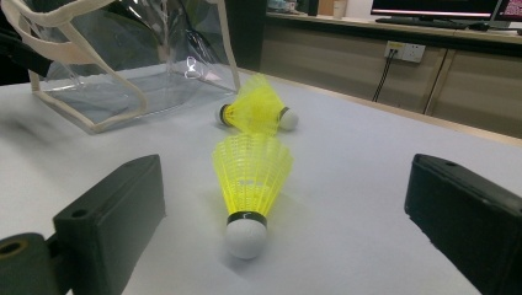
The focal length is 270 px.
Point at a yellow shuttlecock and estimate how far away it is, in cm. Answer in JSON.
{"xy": [252, 156], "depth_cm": 19.7}
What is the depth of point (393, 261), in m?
0.178
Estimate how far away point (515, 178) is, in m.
0.274
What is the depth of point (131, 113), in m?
0.336
